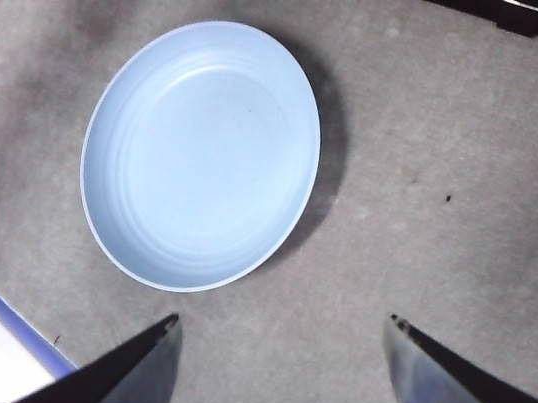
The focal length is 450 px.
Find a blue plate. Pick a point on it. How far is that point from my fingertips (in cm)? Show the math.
Where the fingertips would meet: at (290, 325), depth ~ 13.4 cm
Blue plate: at (199, 160), depth ~ 35.3 cm
Forward = object depth - fingertip depth = 35.3 - 13.4 = 21.9 cm
Right of the fingertips ~ -7.2 cm
Down from the fingertips ~ -8.7 cm
Total distance = sqrt(forward**2 + right**2 + down**2) = sqrt(21.9**2 + (-7.2)**2 + (-8.7)**2) = 24.6 cm
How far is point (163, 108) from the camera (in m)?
0.369
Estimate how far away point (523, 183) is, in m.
0.274
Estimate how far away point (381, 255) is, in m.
0.299
